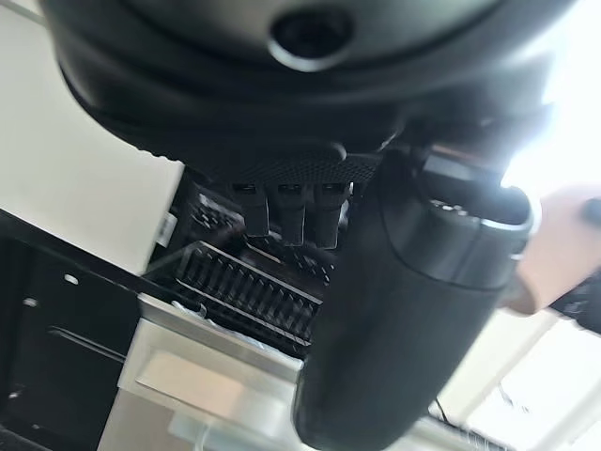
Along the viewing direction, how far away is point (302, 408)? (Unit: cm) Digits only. 9.2
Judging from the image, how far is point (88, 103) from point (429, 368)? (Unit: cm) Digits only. 9.2
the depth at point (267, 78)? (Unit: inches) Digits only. 1.8
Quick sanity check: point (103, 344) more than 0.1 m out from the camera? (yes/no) yes
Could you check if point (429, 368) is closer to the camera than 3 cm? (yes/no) no
